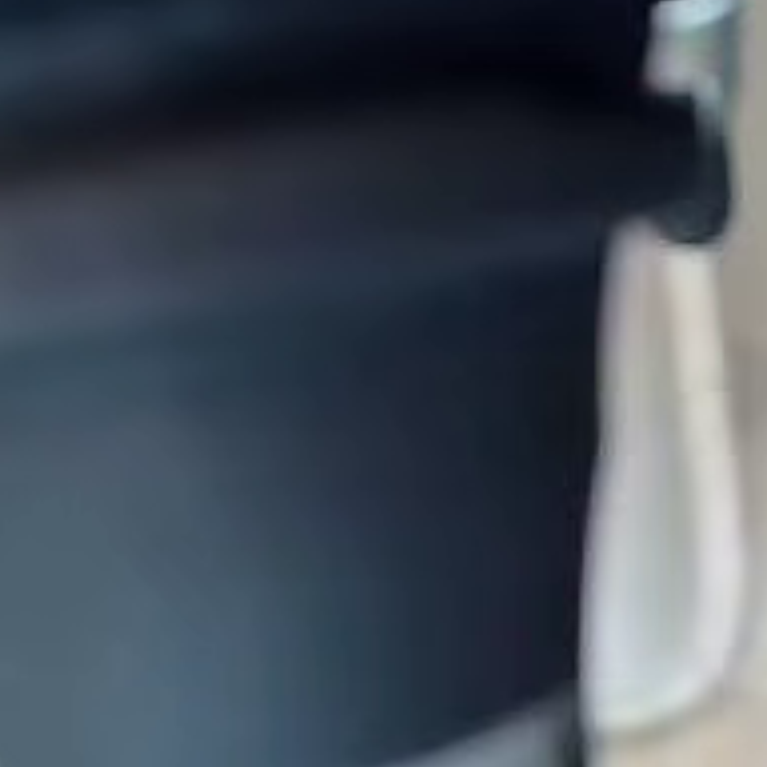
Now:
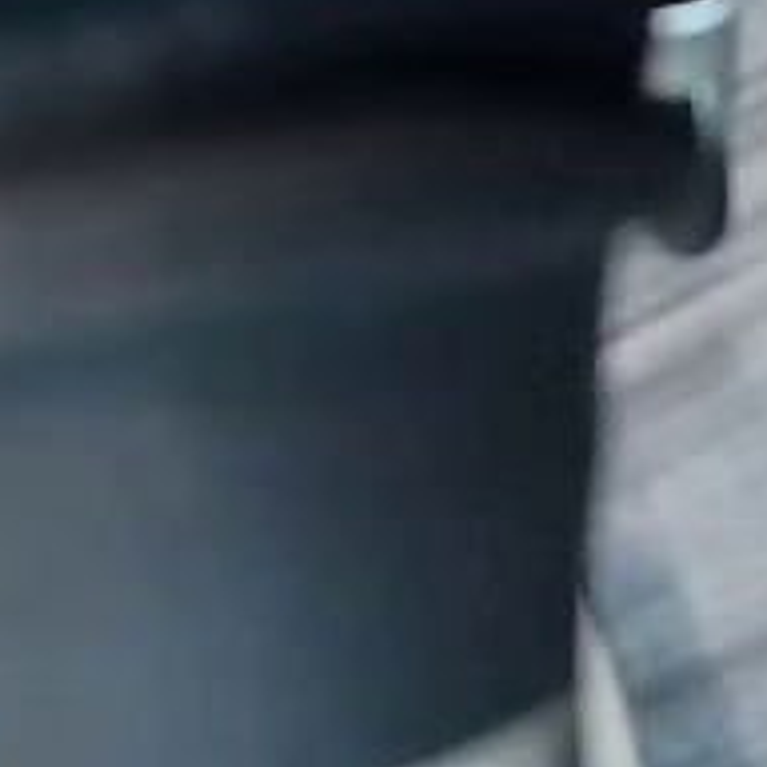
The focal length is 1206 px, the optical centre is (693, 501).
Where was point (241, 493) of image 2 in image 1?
on the gripper
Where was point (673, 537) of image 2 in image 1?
out of view
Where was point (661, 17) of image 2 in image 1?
on the gripper
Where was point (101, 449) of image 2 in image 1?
on the gripper
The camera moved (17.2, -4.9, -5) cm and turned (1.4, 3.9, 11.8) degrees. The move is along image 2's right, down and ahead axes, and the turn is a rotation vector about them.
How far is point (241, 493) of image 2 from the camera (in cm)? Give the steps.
In image 1: it moves with the camera, so can't triangulate
Depth ≈ 4.9 cm
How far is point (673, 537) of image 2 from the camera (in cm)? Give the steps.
In image 1: out of view, so can't triangulate
Depth ≈ 66.4 cm
